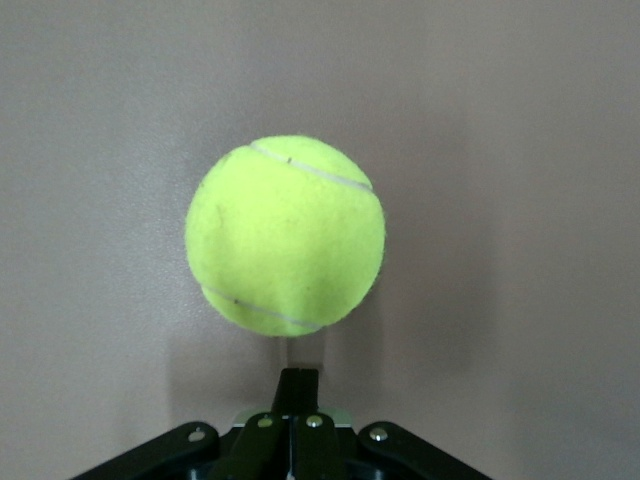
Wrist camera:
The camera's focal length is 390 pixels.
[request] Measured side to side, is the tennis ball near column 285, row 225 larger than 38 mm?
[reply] yes
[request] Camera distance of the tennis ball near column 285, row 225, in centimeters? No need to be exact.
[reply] 11 cm
